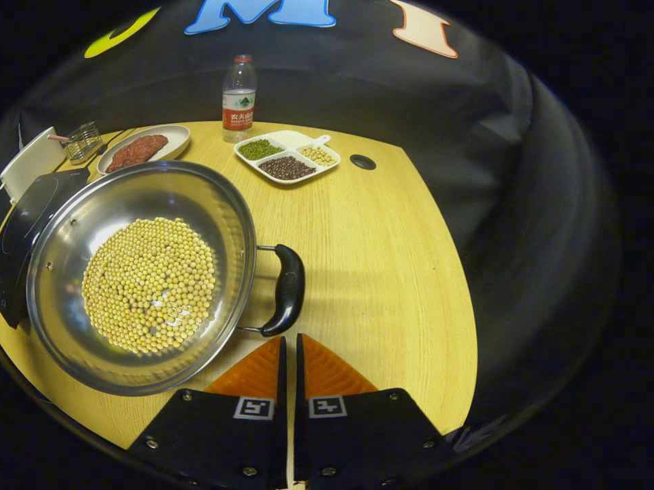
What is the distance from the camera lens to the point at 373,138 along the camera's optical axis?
505mm

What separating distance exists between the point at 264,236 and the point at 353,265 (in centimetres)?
11.4

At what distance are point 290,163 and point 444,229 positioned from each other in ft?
0.96

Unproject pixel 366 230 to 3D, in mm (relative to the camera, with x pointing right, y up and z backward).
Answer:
(56, 23, -299)

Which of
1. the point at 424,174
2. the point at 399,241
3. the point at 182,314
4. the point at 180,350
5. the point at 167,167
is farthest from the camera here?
the point at 424,174

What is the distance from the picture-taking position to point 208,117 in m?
0.42

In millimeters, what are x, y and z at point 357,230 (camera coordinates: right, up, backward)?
(43, 22, -295)

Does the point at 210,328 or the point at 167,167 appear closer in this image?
the point at 210,328

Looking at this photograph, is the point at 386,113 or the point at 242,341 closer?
the point at 242,341

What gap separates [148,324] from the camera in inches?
5.59

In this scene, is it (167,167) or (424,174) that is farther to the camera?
(424,174)

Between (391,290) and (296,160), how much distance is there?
27.7 centimetres

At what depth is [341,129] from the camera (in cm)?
48.7

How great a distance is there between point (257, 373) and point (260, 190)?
276 mm

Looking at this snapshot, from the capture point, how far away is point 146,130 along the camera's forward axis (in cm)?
30.4

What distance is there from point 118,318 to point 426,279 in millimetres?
369

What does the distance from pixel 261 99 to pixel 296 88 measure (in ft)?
0.28

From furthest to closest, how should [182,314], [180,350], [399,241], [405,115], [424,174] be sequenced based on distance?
[424,174] > [405,115] > [399,241] > [182,314] > [180,350]

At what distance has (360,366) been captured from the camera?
0.19 meters

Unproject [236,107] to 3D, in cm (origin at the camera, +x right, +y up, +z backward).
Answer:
(-14.7, 28.5, -29.7)

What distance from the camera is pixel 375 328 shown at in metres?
0.22

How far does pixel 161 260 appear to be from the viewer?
0.18m

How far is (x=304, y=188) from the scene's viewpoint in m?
0.32
